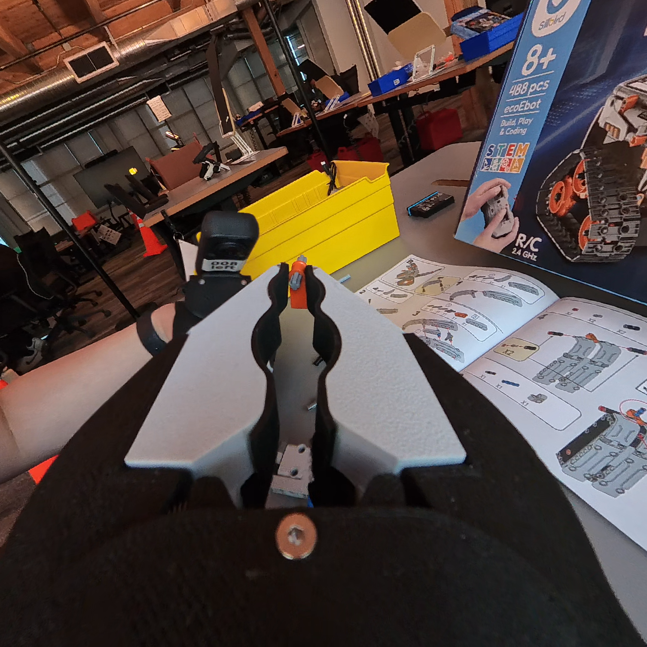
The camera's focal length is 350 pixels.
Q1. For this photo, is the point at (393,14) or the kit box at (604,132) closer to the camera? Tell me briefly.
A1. The kit box at (604,132) is nearer.

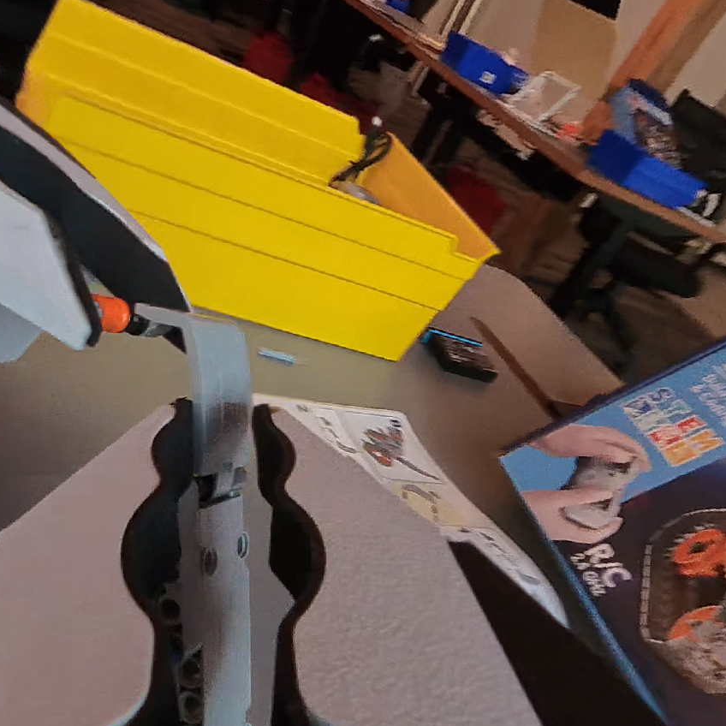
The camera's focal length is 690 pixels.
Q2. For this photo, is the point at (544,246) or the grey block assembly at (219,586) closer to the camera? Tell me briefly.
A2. The grey block assembly at (219,586) is nearer.

